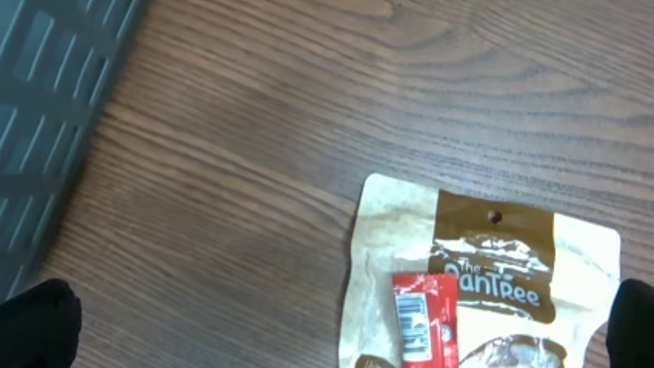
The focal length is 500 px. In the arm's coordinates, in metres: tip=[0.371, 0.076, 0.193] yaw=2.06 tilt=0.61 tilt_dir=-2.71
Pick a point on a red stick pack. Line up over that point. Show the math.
Red stick pack: at (423, 290)
Going straight down, the gripper lands at: (320, 240)
Offset right in the image ≈ 0.054 m
Offset up in the image ≈ -0.023 m
Image right, in the arm's axes = (cos(yaw), sin(yaw)) = (cos(2.06), sin(2.06)) = (-0.470, 0.883)
Image up, in the arm's axes = (-sin(yaw), cos(yaw)) = (-0.883, -0.470)
Move = offset right × image right + offset up × image up = 0.054 × (-0.470, 0.883) + (-0.023) × (-0.883, -0.470) = (-0.005, 0.058) m
Target = tip + move = (0.371, 0.076) + (-0.005, 0.058) = (0.366, 0.134) m
Distance to move = √((-0.005)² + 0.058²) = 0.058 m
Lined up before moving (within 0.02 m)? 0.058 ≥ 0.02, so no
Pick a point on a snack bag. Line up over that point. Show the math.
Snack bag: at (530, 259)
Going straight down, the gripper lands at: (320, 240)
Offset right in the image ≈ 0.117 m
Offset up in the image ≈ -0.009 m
Image right, in the arm's axes = (cos(yaw), sin(yaw)) = (cos(2.06), sin(2.06)) = (-0.470, 0.883)
Image up, in the arm's axes = (-sin(yaw), cos(yaw)) = (-0.883, -0.470)
Move = offset right × image right + offset up × image up = 0.117 × (-0.470, 0.883) + (-0.009) × (-0.883, -0.470) = (-0.047, 0.108) m
Target = tip + move = (0.371, 0.076) + (-0.047, 0.108) = (0.324, 0.184) m
Distance to move = √((-0.047)² + 0.108²) = 0.118 m
Lined up before moving (within 0.02 m)? 0.118 ≥ 0.02, so no
